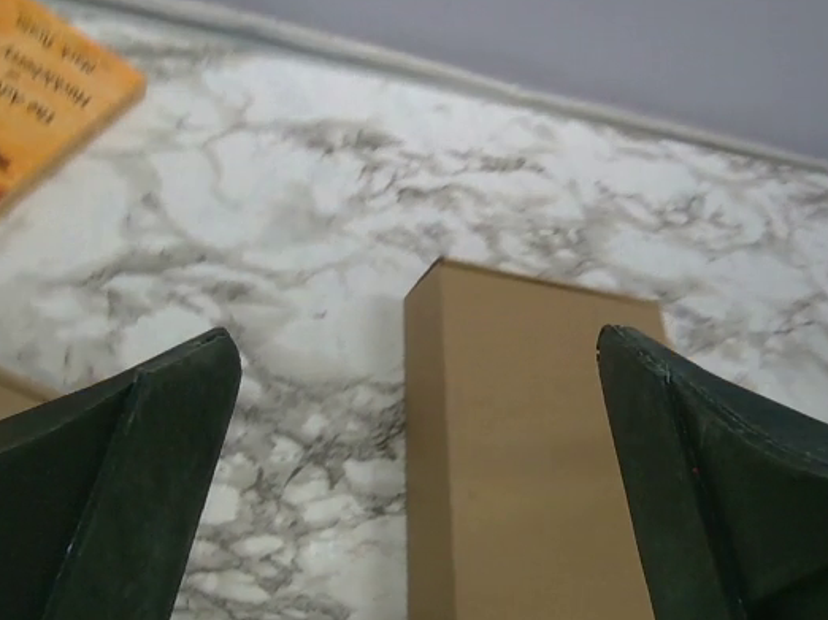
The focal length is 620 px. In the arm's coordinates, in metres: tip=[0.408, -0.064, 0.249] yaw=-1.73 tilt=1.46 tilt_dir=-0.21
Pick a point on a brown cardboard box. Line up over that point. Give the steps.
Brown cardboard box: at (522, 544)
Where the gripper would land: (247, 519)
Gap right in the image ≈ 0.134 m
Gap up in the image ≈ -0.014 m
Image right, in the arm's axes = (cos(yaw), sin(yaw)) = (cos(-1.73), sin(-1.73)) = (-0.159, -0.987)
Image up, in the arm's axes = (-sin(yaw), cos(yaw)) = (0.987, -0.159)
Move = gap right · image right + gap up · image up = 0.134 · (-0.159, -0.987) + (-0.014) · (0.987, -0.159) = (-0.035, -0.130) m
New position = tip + move = (0.408, -0.064) + (-0.035, -0.130) = (0.373, -0.194) m
Length of the move = √((-0.035)² + (-0.130)²) = 0.135 m
Already lined up (within 0.02 m)? 0.135 ≥ 0.02, so no
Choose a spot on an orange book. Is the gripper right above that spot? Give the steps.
Orange book: at (27, 89)
Where the gripper would land: (247, 519)
Gap right in the image ≈ -0.173 m
Gap up in the image ≈ 0.231 m
Image right, in the arm's axes = (cos(yaw), sin(yaw)) = (cos(-1.73), sin(-1.73)) = (-0.159, -0.987)
Image up, in the arm's axes = (-sin(yaw), cos(yaw)) = (0.987, -0.159)
Move = gap right · image right + gap up · image up = -0.173 · (-0.159, -0.987) + 0.231 · (0.987, -0.159) = (0.256, 0.134) m
New position = tip + move = (0.408, -0.064) + (0.256, 0.134) = (0.664, 0.070) m
Length of the move = √(0.256² + 0.134²) = 0.289 m
Lined up (within 0.02 m)? 0.289 ≥ 0.02, so no
